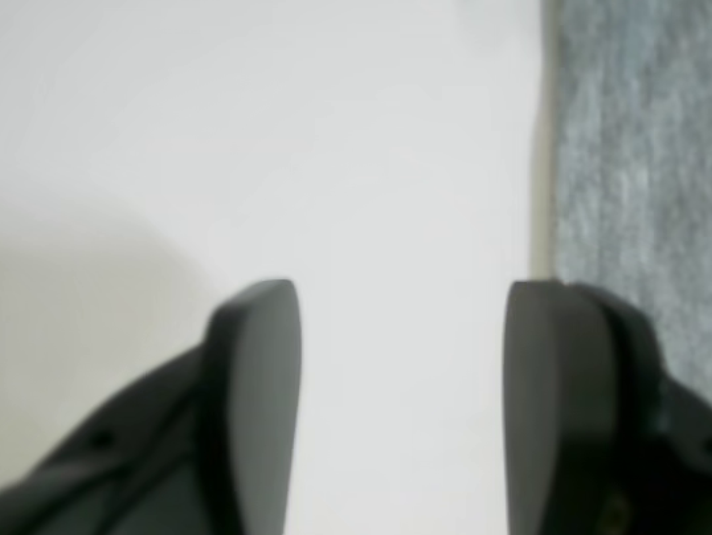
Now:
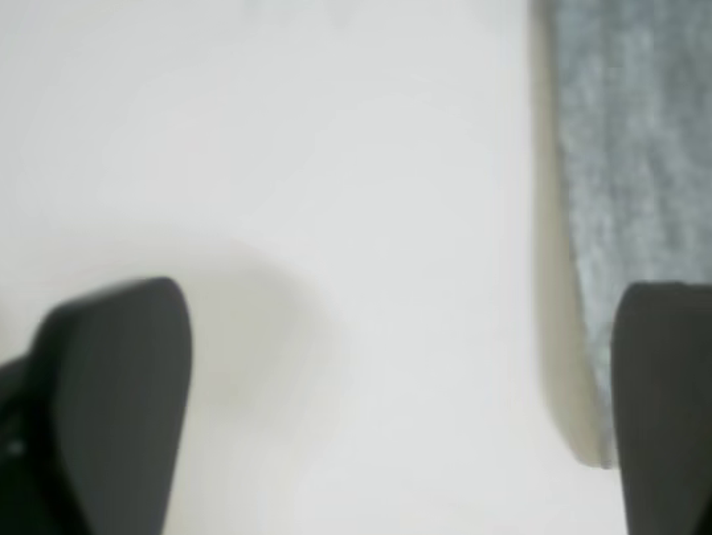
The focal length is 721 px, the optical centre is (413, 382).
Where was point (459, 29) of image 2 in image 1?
[465, 158]
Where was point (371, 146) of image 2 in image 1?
[374, 263]
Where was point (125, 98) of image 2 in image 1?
[147, 202]
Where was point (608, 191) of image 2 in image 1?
hidden
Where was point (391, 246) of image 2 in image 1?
[387, 361]
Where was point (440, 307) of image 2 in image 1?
[429, 423]
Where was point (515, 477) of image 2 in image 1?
out of view
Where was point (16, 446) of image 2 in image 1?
on the gripper
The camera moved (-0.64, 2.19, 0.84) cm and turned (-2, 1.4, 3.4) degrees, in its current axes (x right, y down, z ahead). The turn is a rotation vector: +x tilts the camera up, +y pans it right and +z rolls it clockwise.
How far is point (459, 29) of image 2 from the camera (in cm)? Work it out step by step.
In image 1: (465, 158)
Lens distortion: small
Without the rotation = (465, 158) rotated by (2, -1.4, -3.4) degrees = (434, 128)
Shift in y = 128 − 29 = 99 px
Pixels from centre = 128 − 382 = -254 px
Depth = (focal length × move down − pixels from centre × move ahead) / shift = (721 × 2.19 − (-254) × 0.84) / 99 = (1578.99 − (-213.36)) / 99 = 1792.35 / 99 = 18.1 cm
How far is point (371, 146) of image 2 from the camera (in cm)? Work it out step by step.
In image 1: (374, 263)
Lens distortion: small
Without the rotation = (374, 263) rotated by (2, -1.4, -3.4) degrees = (348, 240)
Shift in y = 240 − 146 = 94 px
Pixels from centre = 240 − 382 = -142 px
Depth = (focal length × move down − pixels from centre × move ahead) / shift = (721 × 2.19 − (-142) × 0.84) / 94 = (1578.99 − (-119.28)) / 94 = 1698.27 / 94 = 18.1 cm
